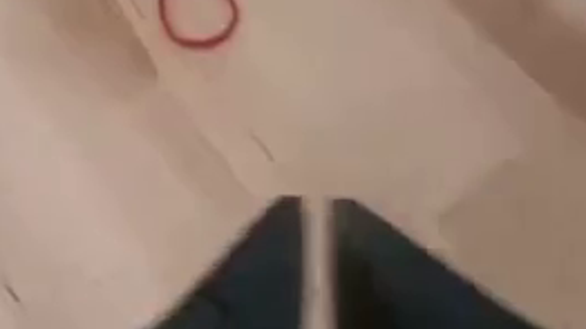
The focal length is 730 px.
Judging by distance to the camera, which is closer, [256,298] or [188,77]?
[256,298]

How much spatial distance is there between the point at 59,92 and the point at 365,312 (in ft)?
0.73

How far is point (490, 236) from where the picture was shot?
25.8 centimetres

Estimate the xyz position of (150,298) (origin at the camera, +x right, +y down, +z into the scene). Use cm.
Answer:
(-4.9, 4.6, 25.2)

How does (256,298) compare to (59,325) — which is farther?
(59,325)

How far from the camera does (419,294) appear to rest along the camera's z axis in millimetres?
75

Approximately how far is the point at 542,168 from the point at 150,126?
0.473ft

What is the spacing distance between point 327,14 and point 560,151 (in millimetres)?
101

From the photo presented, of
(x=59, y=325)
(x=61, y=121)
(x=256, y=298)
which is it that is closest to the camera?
(x=256, y=298)

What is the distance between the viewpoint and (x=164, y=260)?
10.07 inches

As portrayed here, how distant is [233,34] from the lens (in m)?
0.28

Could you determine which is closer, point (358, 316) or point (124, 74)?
point (358, 316)

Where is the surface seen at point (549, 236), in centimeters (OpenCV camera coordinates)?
(8.8, 2.4, 25.7)

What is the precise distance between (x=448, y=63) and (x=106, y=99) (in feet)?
0.43

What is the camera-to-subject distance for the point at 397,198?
0.860ft

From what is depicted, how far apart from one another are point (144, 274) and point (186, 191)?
0.107 feet

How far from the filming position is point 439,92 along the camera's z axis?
275mm

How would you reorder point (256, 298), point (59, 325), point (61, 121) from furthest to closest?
1. point (61, 121)
2. point (59, 325)
3. point (256, 298)

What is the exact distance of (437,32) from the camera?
283mm

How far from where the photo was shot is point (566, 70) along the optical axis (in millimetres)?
277

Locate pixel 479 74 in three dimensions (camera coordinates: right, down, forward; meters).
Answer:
(0.071, -0.035, 0.277)

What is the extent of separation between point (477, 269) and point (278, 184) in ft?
0.24

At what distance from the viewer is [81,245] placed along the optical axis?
0.845 ft
